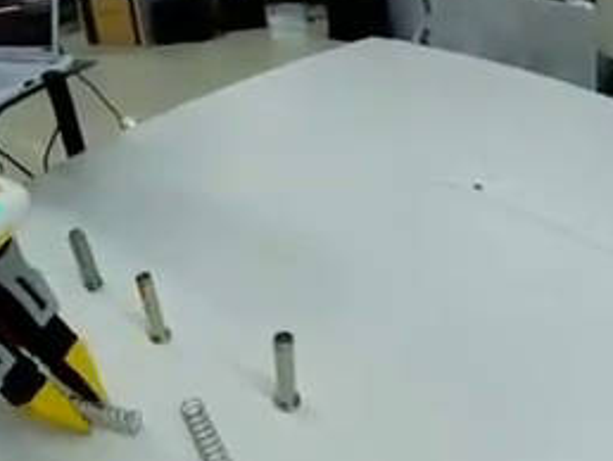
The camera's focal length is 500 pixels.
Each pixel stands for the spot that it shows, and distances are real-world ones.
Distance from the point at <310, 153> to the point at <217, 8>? Approximately 482.0 centimeters
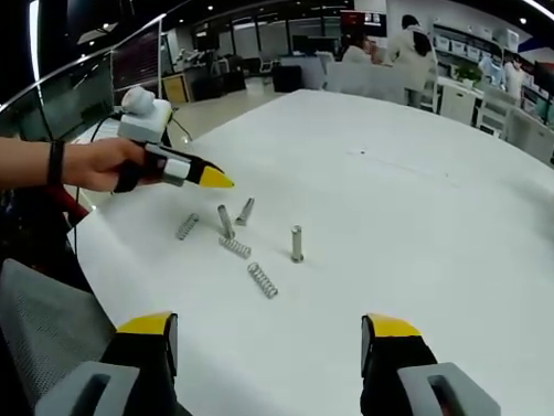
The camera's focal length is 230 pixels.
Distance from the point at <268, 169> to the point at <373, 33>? Approximately 324.7 centimeters
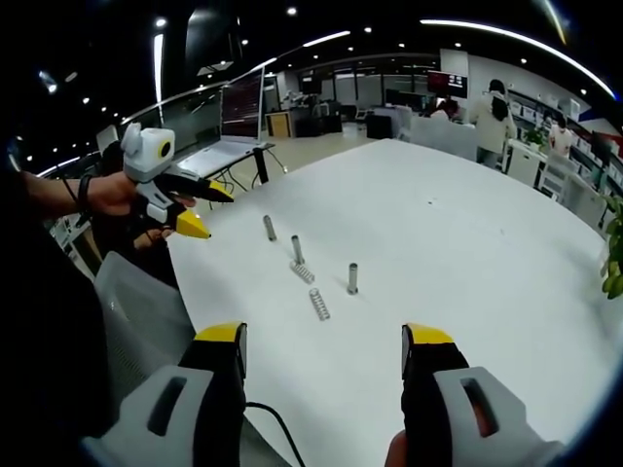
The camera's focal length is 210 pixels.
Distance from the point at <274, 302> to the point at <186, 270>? Approximately 23.4 centimeters
